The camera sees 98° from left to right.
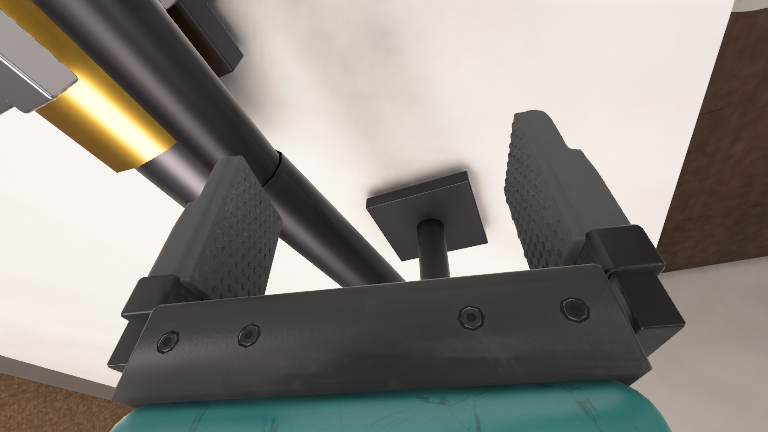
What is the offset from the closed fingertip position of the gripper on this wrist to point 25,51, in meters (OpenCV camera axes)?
(-0.152, -0.054, 0.013)

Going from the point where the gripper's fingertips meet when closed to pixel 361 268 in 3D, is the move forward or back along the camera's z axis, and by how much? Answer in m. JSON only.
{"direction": "forward", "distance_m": 0.089}

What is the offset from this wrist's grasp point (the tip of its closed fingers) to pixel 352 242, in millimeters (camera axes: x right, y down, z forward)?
(-18, 33, 80)

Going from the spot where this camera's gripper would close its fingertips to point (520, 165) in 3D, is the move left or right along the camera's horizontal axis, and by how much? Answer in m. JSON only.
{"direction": "right", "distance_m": 0.045}

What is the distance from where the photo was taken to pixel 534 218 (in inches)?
3.93

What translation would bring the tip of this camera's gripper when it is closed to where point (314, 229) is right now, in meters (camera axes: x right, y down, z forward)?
(-0.037, 0.024, 0.058)

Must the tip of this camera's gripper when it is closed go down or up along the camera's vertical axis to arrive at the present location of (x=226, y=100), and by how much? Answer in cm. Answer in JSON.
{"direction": "up", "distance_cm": 3.3}

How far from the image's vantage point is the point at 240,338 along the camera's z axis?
2.62 inches

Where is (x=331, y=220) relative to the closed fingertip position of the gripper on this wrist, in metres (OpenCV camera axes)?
(-0.029, 0.019, 0.066)

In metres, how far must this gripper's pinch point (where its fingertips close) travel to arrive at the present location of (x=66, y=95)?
0.188

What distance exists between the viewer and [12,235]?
523 millimetres

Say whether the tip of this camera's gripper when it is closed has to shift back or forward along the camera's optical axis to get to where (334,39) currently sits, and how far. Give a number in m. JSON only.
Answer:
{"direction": "forward", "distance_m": 0.166}

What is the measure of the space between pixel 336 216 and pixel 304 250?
2.7 cm

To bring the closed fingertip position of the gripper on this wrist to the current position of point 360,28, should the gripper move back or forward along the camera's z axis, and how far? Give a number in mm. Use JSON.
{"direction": "forward", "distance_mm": 159}

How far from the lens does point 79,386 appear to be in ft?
6.618

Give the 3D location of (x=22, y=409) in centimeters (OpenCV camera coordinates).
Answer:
(-118.7, 63.5, 110.8)

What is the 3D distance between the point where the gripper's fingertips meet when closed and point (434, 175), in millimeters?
292

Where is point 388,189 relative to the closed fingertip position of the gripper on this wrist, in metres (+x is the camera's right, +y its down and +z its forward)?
(0.007, -0.018, 0.303)

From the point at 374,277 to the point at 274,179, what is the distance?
100 millimetres

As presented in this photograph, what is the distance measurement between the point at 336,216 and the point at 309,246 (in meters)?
0.024
